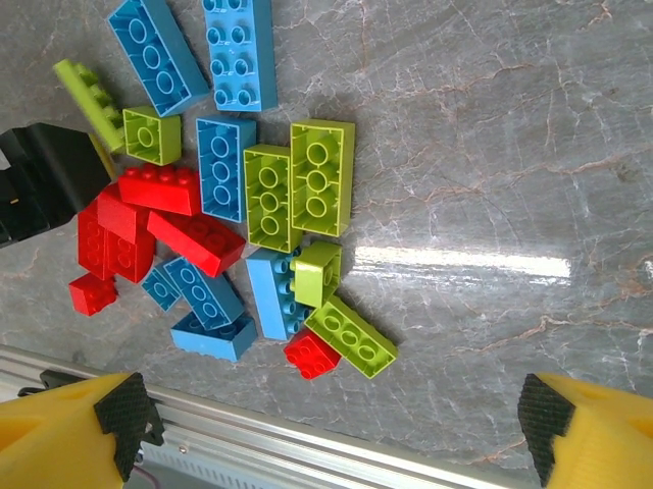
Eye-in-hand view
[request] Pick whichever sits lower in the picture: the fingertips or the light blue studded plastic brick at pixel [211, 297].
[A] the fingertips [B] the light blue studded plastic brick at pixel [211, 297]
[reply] A
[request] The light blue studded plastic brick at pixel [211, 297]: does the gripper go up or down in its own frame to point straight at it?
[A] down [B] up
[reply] A
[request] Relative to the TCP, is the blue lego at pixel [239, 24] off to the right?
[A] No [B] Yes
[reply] A
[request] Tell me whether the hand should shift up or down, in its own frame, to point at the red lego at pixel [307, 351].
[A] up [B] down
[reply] B
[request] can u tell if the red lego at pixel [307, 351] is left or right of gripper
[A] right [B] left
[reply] B
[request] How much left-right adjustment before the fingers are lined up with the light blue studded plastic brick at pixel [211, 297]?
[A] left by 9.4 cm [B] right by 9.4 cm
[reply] A
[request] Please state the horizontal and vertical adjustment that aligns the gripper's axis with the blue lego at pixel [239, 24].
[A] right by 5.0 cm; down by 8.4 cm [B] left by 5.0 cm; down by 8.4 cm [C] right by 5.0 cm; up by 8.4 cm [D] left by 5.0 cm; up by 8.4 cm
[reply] D
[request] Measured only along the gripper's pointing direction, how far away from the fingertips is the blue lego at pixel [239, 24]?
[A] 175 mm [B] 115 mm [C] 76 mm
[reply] A
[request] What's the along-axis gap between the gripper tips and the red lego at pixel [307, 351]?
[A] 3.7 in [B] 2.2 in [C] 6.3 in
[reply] C
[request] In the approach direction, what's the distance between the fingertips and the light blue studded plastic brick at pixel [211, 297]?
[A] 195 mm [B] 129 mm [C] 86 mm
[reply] A
